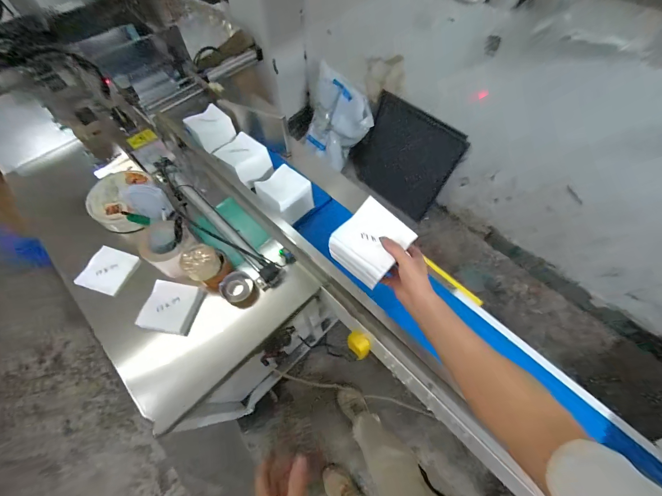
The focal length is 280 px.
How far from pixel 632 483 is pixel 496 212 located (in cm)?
145.1

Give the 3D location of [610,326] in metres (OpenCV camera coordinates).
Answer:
(1.356, 0.382, 1.353)

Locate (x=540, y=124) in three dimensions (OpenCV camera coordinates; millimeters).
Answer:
(821, -484, 1093)

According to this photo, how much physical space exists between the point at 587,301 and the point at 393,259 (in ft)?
5.03

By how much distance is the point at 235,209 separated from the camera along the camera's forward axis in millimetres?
823

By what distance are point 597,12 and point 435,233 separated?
1096 millimetres

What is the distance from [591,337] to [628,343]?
0.13m

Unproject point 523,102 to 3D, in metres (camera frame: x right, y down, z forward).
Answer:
(0.746, -0.565, 1.079)

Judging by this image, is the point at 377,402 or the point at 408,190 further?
the point at 408,190

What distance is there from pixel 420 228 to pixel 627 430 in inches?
50.36

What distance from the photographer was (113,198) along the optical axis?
2.717 ft

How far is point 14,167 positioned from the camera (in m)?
0.98

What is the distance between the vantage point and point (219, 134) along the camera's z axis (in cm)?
90.7

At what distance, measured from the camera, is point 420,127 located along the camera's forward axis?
1.47 meters

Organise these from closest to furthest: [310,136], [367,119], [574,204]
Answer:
[574,204], [367,119], [310,136]

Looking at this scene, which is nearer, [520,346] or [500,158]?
[520,346]

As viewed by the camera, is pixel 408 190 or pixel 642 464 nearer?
pixel 642 464

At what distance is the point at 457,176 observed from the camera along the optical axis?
5.001ft

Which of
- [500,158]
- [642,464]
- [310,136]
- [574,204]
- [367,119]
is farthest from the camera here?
[310,136]

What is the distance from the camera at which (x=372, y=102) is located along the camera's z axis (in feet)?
5.02

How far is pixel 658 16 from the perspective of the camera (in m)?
0.75

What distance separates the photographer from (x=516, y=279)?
58.11 inches

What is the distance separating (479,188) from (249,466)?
1.70 meters
